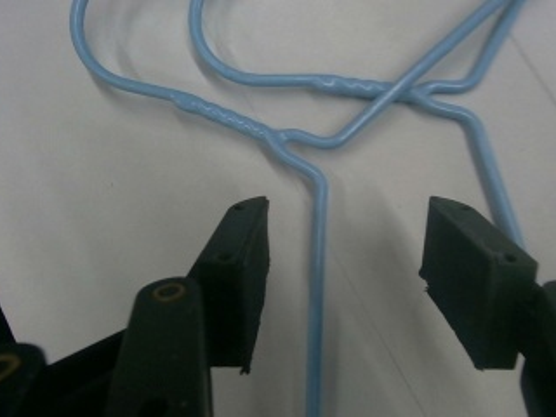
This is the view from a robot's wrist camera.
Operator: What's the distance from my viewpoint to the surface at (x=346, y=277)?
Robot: 4.9 in
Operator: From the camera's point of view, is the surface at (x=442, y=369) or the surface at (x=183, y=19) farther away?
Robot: the surface at (x=183, y=19)
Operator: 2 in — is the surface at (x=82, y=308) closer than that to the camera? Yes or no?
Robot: no
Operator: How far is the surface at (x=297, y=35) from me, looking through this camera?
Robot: 5.3 in
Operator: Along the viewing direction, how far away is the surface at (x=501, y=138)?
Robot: 4.8 in
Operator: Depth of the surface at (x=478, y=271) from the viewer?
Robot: 2.7 in
